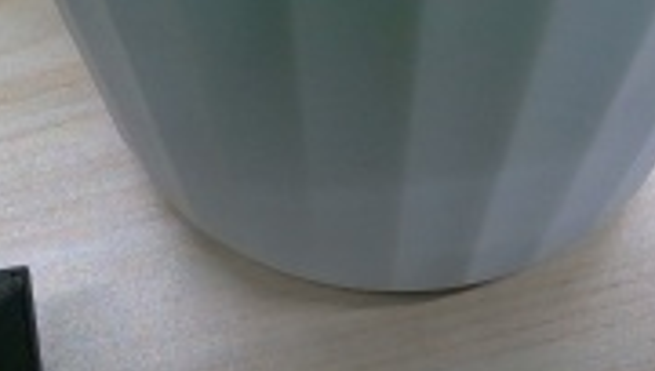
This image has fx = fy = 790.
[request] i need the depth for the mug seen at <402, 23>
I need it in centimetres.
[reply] 6.0 cm
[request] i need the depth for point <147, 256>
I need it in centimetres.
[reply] 11.0 cm
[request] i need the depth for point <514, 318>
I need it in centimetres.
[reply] 10.3 cm
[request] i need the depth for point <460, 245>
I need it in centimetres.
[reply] 9.2 cm
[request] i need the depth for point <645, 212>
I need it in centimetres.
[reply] 11.1 cm
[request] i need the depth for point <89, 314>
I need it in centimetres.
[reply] 10.6 cm
